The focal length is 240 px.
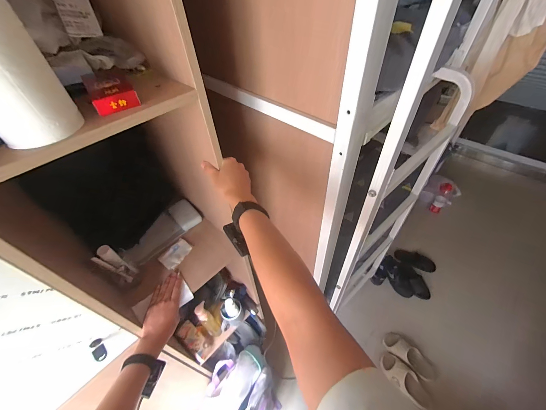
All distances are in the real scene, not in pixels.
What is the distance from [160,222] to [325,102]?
65.6cm

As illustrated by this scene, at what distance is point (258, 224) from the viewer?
38.4 centimetres

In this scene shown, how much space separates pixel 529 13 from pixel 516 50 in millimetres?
106

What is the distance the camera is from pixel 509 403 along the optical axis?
55.88 inches

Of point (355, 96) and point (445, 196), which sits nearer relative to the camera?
point (355, 96)

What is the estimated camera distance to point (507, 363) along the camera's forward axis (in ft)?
4.989

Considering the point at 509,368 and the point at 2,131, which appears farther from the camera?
the point at 509,368

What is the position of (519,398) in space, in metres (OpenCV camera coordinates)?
(1.456, 1.141, 1.413)

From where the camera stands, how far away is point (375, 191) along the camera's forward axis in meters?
0.457

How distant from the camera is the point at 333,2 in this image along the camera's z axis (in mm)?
341

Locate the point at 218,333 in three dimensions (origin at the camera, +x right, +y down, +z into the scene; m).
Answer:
(-0.231, 0.544, 1.011)

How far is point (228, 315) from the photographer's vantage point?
1014 millimetres

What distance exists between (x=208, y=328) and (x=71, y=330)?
621 mm

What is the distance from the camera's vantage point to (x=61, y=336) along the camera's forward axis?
0.433 meters

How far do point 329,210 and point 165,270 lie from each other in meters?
0.500

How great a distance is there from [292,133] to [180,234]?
49.8 cm

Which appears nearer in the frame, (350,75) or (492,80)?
(350,75)

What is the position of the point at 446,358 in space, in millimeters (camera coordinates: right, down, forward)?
(1333, 1179, 1839)

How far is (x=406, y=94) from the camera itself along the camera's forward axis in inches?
12.93

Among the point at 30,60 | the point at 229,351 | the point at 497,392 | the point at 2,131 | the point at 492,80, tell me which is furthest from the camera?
the point at 497,392

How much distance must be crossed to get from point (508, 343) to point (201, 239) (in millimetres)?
2081

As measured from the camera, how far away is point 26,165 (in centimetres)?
28.5

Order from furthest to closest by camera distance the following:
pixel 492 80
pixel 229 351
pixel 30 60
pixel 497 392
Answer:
pixel 497 392 → pixel 229 351 → pixel 492 80 → pixel 30 60
